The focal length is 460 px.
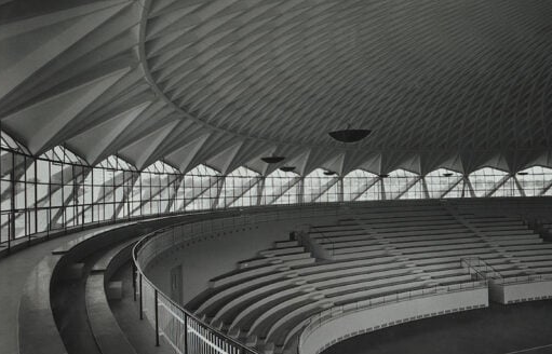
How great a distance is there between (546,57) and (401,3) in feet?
61.4

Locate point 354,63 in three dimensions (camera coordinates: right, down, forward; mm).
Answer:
(4416, -6382, 25462)

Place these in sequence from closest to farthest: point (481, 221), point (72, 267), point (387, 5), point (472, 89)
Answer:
point (72, 267)
point (387, 5)
point (472, 89)
point (481, 221)

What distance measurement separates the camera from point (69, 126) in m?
22.0

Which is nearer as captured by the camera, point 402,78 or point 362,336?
point 362,336

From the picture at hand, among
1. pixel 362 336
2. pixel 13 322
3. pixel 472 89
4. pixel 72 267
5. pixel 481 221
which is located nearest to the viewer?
pixel 13 322

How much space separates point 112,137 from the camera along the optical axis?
27.8 metres

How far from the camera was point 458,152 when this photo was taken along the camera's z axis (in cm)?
4745

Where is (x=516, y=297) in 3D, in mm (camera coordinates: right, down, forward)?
(16158, 8052, 30897)

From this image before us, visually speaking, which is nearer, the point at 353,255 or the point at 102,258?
the point at 102,258

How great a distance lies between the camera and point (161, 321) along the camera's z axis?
30.6ft

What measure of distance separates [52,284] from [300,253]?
22229 mm

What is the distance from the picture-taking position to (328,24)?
1971cm

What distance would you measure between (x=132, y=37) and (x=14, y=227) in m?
12.0

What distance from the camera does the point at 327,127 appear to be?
38211 millimetres

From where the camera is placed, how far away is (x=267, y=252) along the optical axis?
31247mm

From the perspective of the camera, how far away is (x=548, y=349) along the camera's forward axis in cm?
2100

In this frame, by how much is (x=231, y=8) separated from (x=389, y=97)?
797 inches

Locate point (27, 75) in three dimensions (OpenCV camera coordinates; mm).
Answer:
(-7536, -3109, 14020)

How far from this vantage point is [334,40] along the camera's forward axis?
71.2ft

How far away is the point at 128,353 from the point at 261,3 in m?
12.6

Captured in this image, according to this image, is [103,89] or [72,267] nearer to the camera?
[72,267]

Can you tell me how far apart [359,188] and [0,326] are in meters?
49.3
